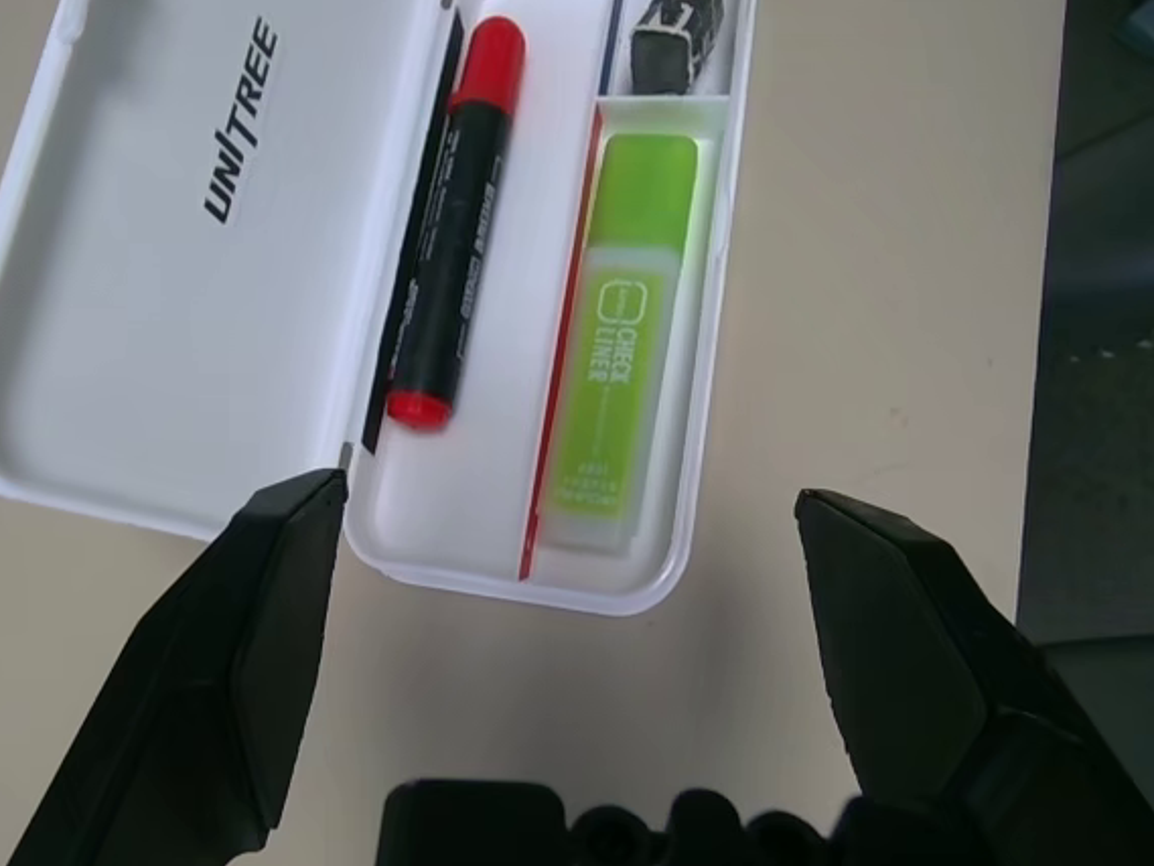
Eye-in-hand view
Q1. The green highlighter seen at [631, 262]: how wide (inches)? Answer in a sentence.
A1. The physical width of the green highlighter seen at [631, 262] comes out to 1.0 in.

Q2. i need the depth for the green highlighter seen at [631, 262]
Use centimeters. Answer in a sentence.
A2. The camera is separated from the green highlighter seen at [631, 262] by 20.6 cm.

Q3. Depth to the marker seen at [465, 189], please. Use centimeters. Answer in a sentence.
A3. From the viewpoint of this photo, the marker seen at [465, 189] is 21.9 cm away.

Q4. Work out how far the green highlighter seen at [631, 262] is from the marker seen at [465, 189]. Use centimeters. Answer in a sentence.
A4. The segment joining the green highlighter seen at [631, 262] and the marker seen at [465, 189] has a length of 5.2 cm.

